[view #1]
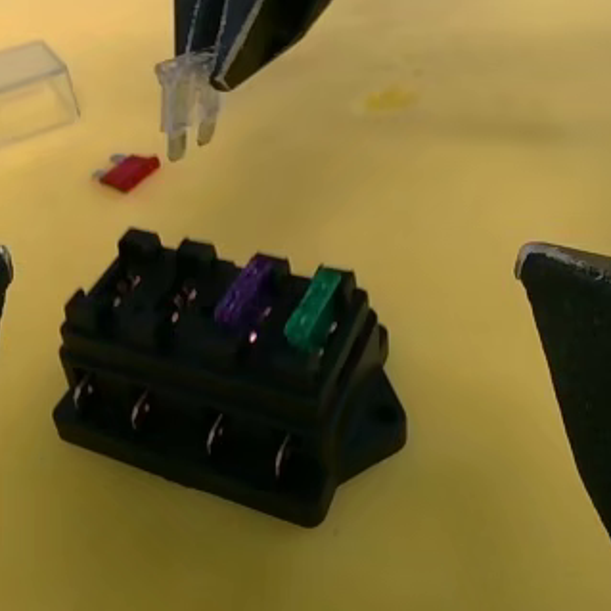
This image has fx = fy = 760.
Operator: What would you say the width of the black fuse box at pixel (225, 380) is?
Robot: 5.0 cm
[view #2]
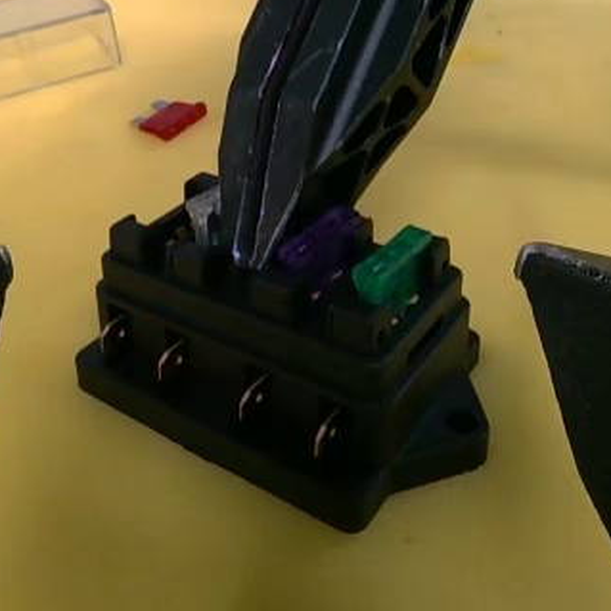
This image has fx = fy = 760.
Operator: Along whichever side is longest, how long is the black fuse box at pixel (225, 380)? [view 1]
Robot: 7.5 cm
